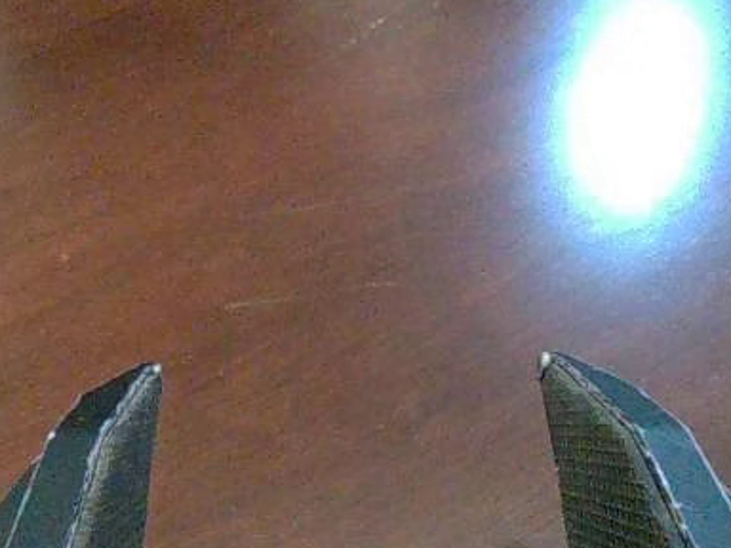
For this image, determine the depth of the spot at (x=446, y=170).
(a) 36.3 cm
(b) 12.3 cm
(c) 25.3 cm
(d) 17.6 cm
(c) 25.3 cm
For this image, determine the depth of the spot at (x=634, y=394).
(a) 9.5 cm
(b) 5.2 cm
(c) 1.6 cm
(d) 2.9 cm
(a) 9.5 cm
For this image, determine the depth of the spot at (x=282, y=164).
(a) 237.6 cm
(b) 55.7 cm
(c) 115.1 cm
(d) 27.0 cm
(d) 27.0 cm
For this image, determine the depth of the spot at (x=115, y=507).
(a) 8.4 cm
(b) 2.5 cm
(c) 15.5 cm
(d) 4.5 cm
(a) 8.4 cm
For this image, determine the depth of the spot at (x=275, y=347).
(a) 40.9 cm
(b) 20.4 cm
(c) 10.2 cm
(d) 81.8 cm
(b) 20.4 cm
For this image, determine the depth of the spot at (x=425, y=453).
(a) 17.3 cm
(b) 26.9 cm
(a) 17.3 cm
